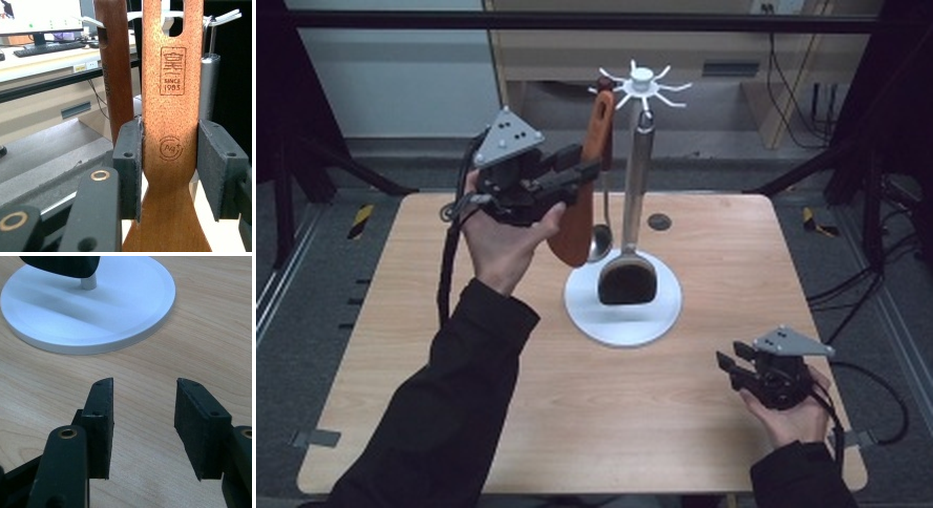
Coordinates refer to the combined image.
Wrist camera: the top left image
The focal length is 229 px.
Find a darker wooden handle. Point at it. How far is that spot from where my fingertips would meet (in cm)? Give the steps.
Where the fingertips would meet: pixel (165, 141), depth: about 11.4 cm
Darker wooden handle: pixel (115, 73), depth: about 13.5 cm
Forward = object depth - fingertip depth = 13.5 - 11.4 = 2.1 cm
Right of the fingertips: about -2.8 cm
Down from the fingertips: about -3.8 cm
Distance = sqrt(forward^2 + right^2 + down^2) = sqrt(2.1^2 + (-2.8)^2 + (-3.8)^2) = 5.2 cm
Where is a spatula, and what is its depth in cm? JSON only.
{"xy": [171, 95], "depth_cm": 9.7}
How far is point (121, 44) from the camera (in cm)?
12.8
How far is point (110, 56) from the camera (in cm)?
13.0
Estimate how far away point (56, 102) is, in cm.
138.6
